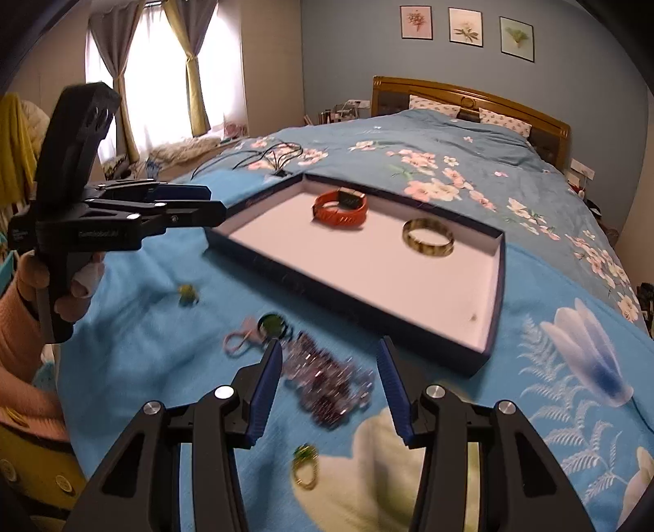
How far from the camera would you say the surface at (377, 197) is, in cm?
31.2
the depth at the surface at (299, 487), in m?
0.104
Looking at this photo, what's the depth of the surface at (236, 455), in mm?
117
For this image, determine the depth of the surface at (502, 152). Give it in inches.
43.6
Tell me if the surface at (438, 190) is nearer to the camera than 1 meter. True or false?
true
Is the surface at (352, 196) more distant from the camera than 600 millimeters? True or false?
false
